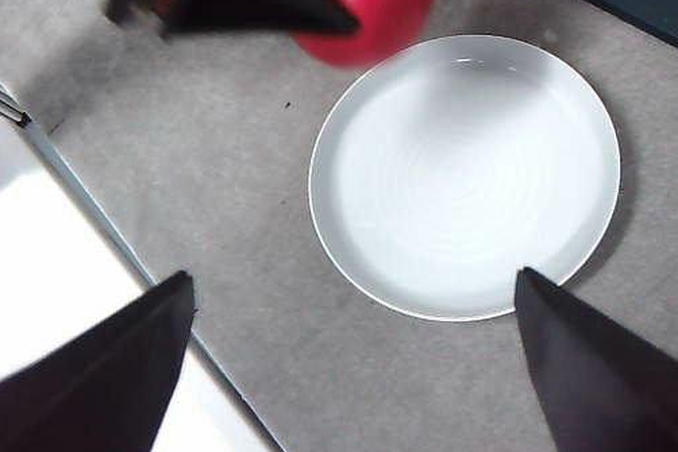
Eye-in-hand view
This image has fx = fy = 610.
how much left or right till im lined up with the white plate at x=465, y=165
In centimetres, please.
right by 6.9cm
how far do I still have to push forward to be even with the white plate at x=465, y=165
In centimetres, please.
~24.6cm
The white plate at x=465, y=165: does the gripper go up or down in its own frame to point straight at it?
down
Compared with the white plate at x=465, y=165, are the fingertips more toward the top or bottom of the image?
bottom
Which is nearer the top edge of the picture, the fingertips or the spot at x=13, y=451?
the fingertips
